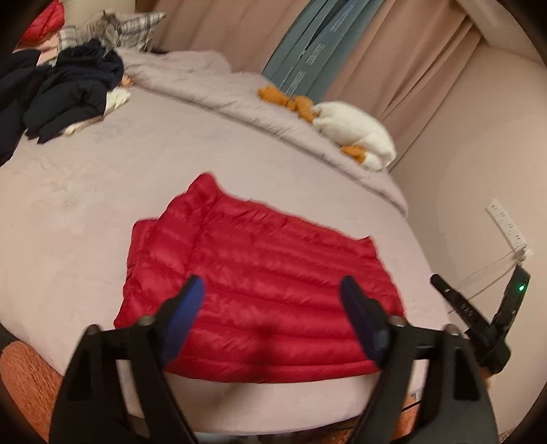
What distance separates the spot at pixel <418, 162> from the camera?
1322 mm
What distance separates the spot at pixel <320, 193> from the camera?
611 mm
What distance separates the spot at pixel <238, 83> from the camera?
912 mm
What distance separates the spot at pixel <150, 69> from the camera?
549 mm
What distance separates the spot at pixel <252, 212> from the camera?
303 mm
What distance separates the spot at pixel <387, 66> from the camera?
1006 mm
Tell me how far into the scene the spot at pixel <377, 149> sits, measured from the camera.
849 mm
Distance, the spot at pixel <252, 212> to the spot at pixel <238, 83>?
955 mm
